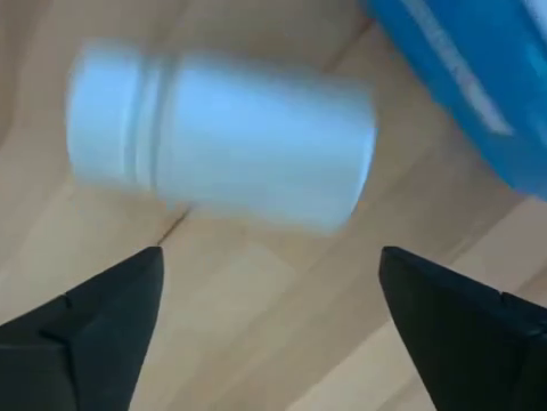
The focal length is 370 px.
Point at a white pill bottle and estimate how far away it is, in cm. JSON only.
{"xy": [220, 144], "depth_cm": 8.1}
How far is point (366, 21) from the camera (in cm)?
11.0
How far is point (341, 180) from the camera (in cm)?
8.3
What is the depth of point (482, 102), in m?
0.098
